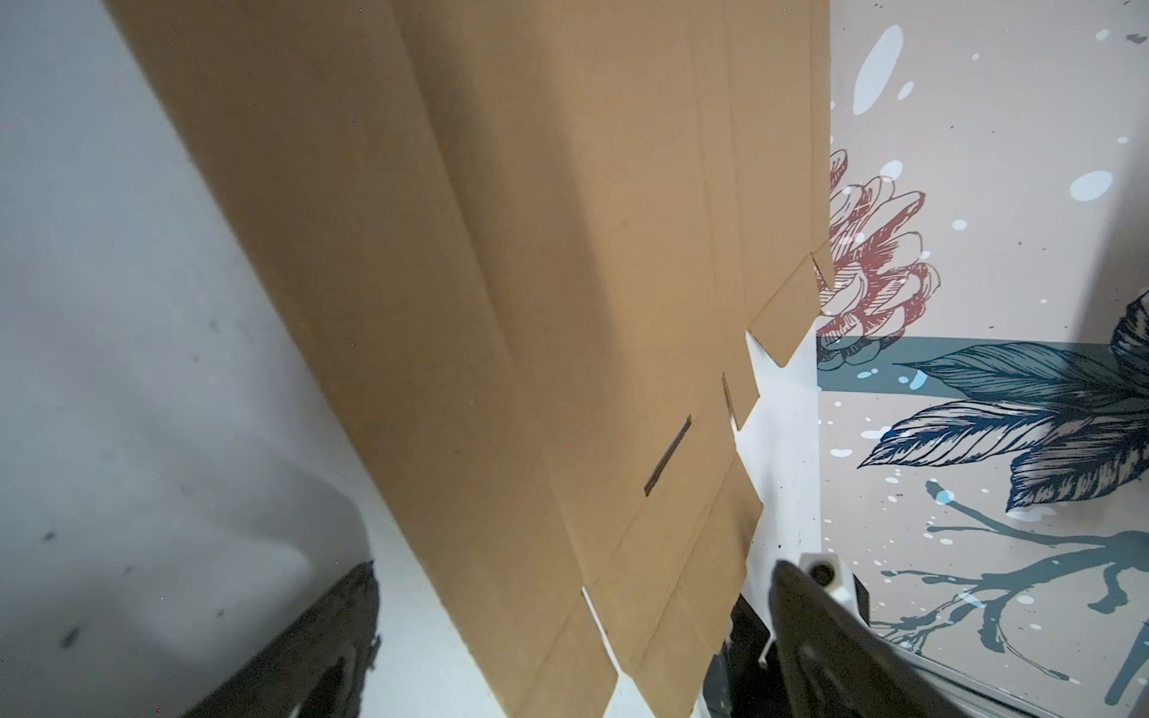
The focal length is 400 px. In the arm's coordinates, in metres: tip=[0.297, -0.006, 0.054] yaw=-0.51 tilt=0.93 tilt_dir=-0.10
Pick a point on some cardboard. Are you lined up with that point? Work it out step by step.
Cardboard: at (512, 188)
Going straight down, the gripper lands at: (468, 519)
Gap right in the picture ≈ 0.019 m
Gap up in the picture ≈ 0.092 m
Picture right, in the arm's axes = (cos(yaw), sin(yaw)) = (cos(-0.51), sin(-0.51)) = (0.873, -0.488)
Picture up, in the arm's axes = (-sin(yaw), cos(yaw)) = (0.488, 0.873)
Move = gap right × picture right + gap up × picture up = 0.019 × (0.873, -0.488) + 0.092 × (0.488, 0.873) = (0.061, 0.071) m
Goal = tip + move = (0.297, -0.006) + (0.061, 0.071) = (0.358, 0.065) m
Length of the move = √(0.061² + 0.071²) = 0.094 m
Lined up (within 0.02 m)? 0.094 ≥ 0.02, so no
